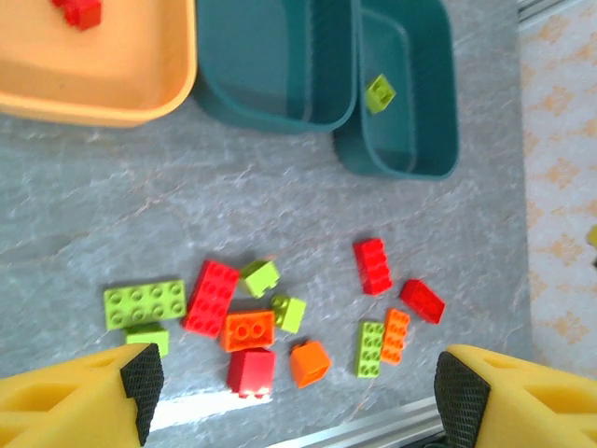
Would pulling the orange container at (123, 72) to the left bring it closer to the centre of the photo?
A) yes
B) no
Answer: B) no
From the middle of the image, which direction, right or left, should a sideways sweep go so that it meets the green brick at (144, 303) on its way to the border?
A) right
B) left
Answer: B) left
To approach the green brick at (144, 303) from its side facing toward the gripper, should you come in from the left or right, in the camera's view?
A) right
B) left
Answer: A) right
